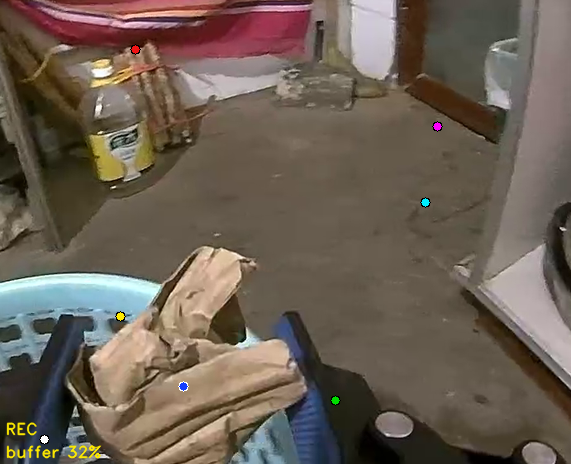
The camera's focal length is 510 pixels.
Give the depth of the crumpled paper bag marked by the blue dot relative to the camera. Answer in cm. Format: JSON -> {"estimate_cm": 10.0}
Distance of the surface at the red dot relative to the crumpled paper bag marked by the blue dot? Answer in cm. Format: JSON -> {"estimate_cm": 134.2}
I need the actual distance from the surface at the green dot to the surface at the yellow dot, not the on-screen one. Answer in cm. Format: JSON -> {"estimate_cm": 21.0}
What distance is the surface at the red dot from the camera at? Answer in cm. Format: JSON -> {"estimate_cm": 127.5}
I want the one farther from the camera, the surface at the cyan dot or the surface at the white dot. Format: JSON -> {"estimate": "surface at the cyan dot"}
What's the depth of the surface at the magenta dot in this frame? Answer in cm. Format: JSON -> {"estimate_cm": 149.6}
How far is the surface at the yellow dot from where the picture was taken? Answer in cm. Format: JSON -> {"estimate_cm": 27.6}
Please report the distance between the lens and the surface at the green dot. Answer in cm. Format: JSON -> {"estimate_cm": 9.3}
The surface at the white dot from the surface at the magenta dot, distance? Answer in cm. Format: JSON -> {"estimate_cm": 155.0}
